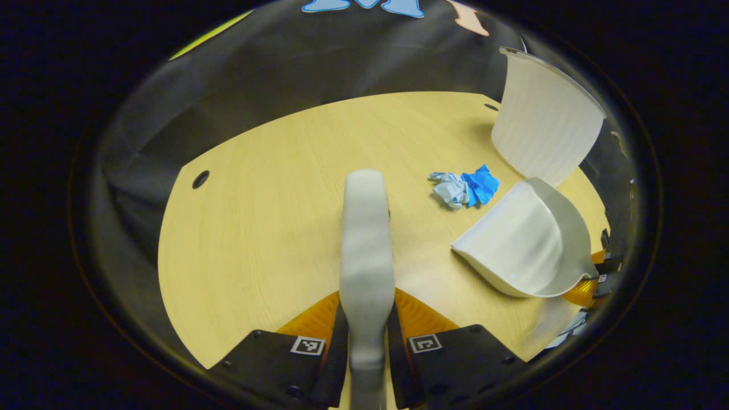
Input: Checking: how far is the small broom near column 367, row 245 from the trash near column 464, row 189? Measure in centimetres.
Output: 15.5
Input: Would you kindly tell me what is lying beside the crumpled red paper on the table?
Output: The crumpled paper is blue, not red.
Input: Distance of the wooden desktop near column 267, row 228 from the lens? Measure in centimetres.
Output: 20.7
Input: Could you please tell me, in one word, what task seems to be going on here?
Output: Sweeping
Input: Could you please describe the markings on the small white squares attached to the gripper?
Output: Black-and-white square tag patterns
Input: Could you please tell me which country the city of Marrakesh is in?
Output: Morocco
Input: Estimate, in the real 3D scene, the distance from the spot at column 388, row 124 to the spot at column 465, row 202. Measure in centimetres.
Output: 23.5
